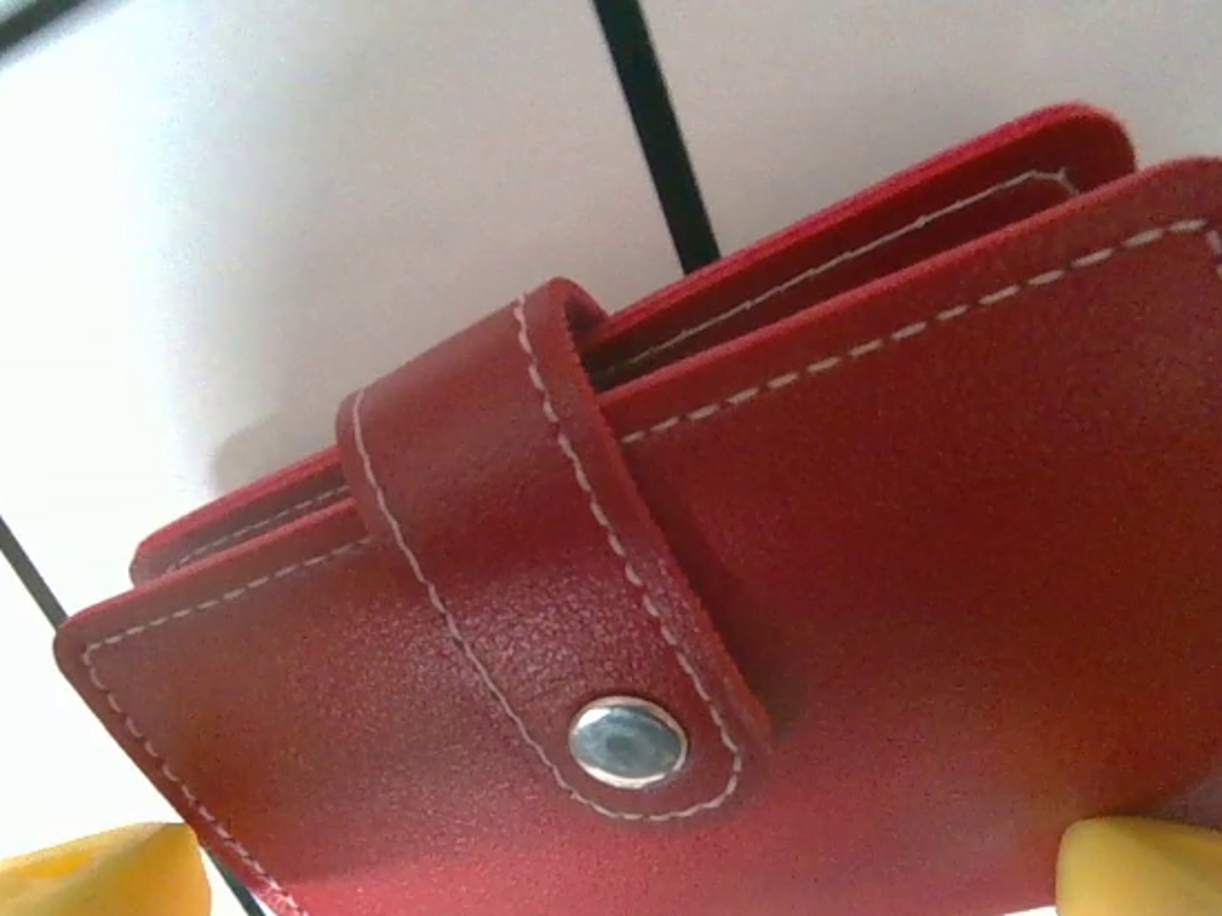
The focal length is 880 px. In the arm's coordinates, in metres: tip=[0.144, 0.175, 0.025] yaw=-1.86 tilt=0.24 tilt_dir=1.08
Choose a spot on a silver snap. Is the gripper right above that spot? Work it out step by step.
Silver snap: pixel (628, 741)
Where the gripper would land: (633, 865)
Gap right in the image ≈ 0.001 m
Gap up in the image ≈ 0.023 m
Image right, in the arm's axes = (cos(yaw), sin(yaw)) = (cos(-1.86), sin(-1.86)) = (-0.285, -0.958)
Image up, in the arm's axes = (-sin(yaw), cos(yaw)) = (0.958, -0.285)
Move = gap right · image right + gap up · image up = 0.001 · (-0.285, -0.958) + 0.023 · (0.958, -0.285) = (0.022, -0.008) m
Goal = tip + move = (0.144, 0.175) + (0.022, -0.008) = (0.166, 0.167) m
Length of the move = √(0.022² + (-0.008)²) = 0.023 m
Lined up (within 0.02 m)? 0.023 ≥ 0.02, so no
